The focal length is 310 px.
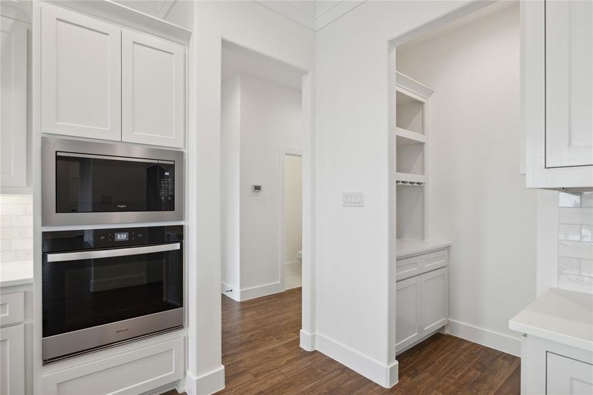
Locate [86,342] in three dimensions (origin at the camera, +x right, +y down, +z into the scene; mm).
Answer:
(-1199, 829, 1771)

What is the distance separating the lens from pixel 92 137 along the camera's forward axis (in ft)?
5.91

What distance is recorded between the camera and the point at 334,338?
2.60 metres

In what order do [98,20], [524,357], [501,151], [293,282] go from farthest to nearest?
[293,282] → [501,151] → [98,20] → [524,357]

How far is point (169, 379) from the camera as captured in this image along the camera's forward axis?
2045mm

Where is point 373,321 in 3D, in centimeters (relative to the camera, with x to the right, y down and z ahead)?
(57, 91, 229)

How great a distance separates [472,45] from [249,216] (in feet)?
10.2

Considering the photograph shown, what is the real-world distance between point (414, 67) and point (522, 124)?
7.61ft

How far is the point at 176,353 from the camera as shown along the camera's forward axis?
2088mm

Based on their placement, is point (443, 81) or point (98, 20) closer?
point (98, 20)

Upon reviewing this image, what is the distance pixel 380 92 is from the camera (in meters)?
2.27

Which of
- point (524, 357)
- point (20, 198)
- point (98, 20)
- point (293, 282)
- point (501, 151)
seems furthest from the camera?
point (293, 282)

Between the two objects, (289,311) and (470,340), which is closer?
(470,340)

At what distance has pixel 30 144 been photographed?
2027 millimetres

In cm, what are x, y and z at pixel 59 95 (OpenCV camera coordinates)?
(-130, -56, 170)

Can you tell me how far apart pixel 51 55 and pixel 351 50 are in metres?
1.98

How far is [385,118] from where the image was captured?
7.31 ft

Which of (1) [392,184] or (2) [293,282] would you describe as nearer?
(1) [392,184]

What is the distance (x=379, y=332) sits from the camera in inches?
88.2

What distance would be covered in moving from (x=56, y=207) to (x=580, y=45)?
2.54 m

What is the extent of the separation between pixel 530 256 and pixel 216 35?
3.03 metres

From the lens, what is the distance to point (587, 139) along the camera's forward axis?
1.19 meters

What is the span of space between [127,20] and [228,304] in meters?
3.17
